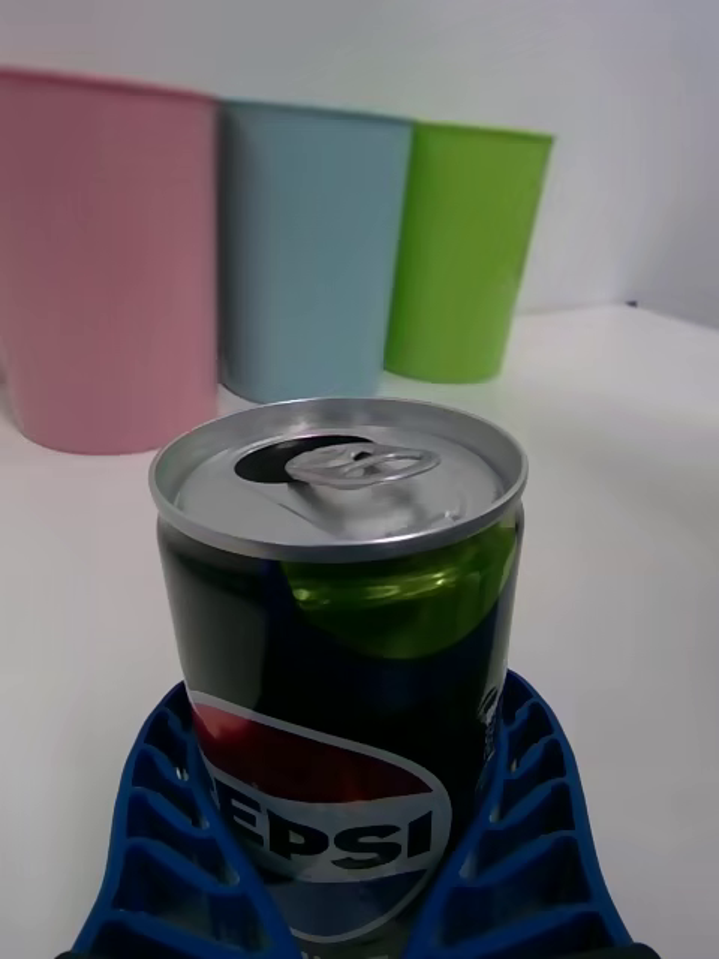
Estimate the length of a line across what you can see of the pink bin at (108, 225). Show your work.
Physical size ≈ 21.9 cm
Edge pixels: (108, 84), (108, 453)
Size in the image = 453 - 84 = 369 px
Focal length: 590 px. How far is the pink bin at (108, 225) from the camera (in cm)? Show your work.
Distance = focal length · physical size / size in the image = 590 · 21.9 / 369 = 35.0 cm
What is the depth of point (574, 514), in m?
0.390
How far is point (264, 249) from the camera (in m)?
0.440
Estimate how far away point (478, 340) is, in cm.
57.4
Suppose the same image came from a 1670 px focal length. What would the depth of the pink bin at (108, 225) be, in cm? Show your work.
Distance = focal length · physical size / size in the image = 1670 · 21.9 / 369 = 99.1 cm
